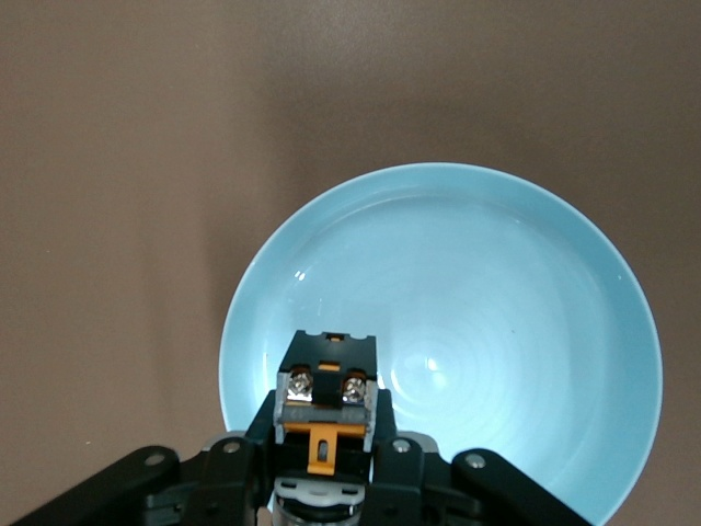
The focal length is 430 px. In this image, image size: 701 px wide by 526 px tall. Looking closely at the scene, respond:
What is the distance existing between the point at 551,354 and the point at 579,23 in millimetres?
146

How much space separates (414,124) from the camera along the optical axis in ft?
0.630

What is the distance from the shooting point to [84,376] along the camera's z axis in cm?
21.4

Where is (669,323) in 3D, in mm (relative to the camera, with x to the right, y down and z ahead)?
(142, 25, 189)

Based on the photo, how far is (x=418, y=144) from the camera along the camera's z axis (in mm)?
193

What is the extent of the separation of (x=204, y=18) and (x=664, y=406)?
0.277m

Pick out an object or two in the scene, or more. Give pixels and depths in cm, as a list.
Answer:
- orange switch (328, 409): 12.1 cm

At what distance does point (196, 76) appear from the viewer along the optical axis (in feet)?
0.651

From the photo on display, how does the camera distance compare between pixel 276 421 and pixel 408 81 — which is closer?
pixel 276 421

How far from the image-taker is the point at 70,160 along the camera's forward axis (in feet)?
0.677

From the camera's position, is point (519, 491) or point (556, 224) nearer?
point (519, 491)

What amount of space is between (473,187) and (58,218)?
0.200 m

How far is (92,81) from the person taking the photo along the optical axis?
203 millimetres

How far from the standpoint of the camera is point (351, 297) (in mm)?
194

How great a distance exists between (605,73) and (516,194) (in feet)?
0.226

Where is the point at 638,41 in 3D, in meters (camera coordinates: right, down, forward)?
(0.123, -0.098, 0.182)

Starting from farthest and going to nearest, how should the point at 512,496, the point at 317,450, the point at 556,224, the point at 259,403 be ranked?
the point at 259,403 → the point at 556,224 → the point at 317,450 → the point at 512,496

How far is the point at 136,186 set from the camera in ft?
0.672
